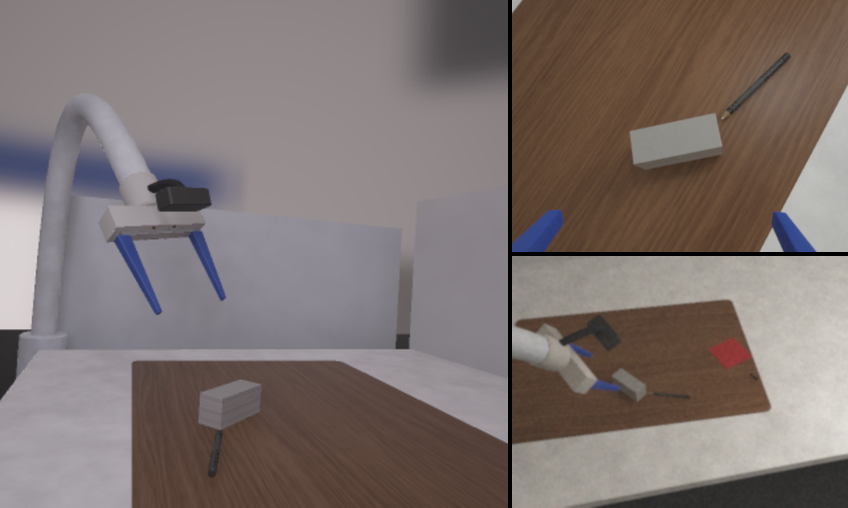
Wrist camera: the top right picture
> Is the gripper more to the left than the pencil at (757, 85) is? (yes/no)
yes
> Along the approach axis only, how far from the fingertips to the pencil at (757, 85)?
16.6 cm
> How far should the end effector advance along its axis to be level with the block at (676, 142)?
11.4 cm
